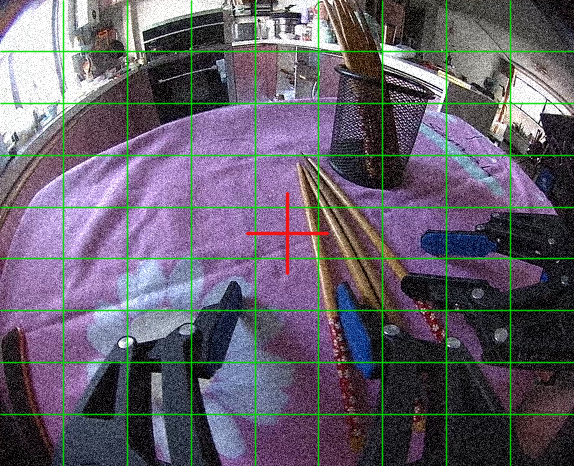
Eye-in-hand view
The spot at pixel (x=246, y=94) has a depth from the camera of 190.0 cm.
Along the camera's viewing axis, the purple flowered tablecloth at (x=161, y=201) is 16.7 cm out.
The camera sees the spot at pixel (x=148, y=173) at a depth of 19.1 cm.
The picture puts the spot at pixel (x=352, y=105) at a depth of 14.4 cm.
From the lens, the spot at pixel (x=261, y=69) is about 172.6 cm away.
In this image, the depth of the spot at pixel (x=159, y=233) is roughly 14.5 cm.
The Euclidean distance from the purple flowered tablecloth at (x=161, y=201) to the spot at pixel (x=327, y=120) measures 22.3 cm.
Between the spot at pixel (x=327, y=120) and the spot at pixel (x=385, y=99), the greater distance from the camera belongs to the spot at pixel (x=327, y=120).
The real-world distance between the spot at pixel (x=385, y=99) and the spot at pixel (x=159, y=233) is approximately 19.1 cm.
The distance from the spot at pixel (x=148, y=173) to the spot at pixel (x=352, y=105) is 20.4 cm.
